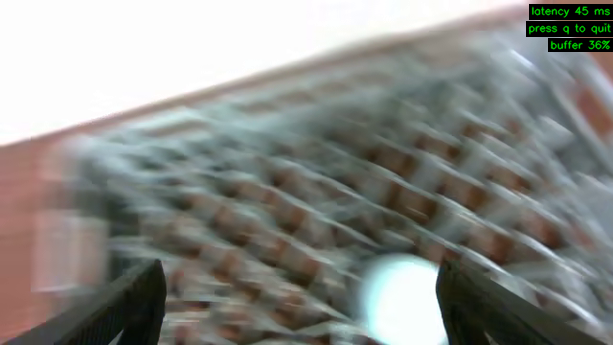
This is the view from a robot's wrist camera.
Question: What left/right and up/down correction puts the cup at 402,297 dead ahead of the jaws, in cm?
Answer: right 9.4 centimetres, then down 16.2 centimetres

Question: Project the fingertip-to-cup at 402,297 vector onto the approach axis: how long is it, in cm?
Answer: 14.9 centimetres

